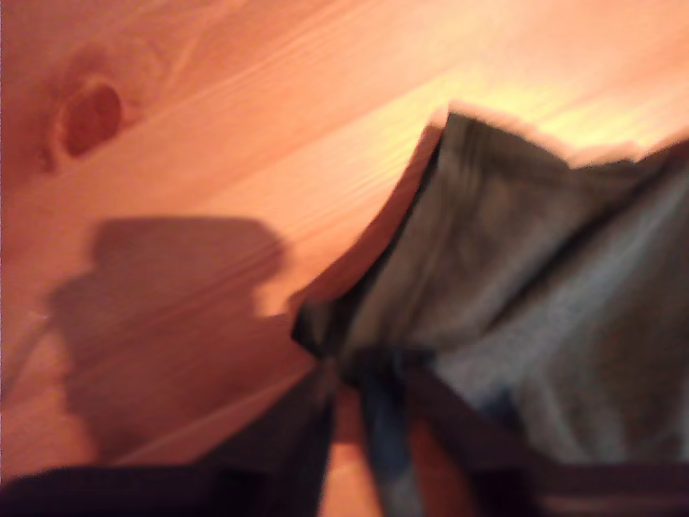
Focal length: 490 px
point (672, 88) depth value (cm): 20.6
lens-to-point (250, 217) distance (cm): 23.2
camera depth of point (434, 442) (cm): 9.6
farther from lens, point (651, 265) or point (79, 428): point (79, 428)
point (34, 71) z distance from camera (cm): 24.5
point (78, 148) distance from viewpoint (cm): 24.3
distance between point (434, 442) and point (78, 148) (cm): 23.2
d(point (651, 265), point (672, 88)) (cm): 7.5
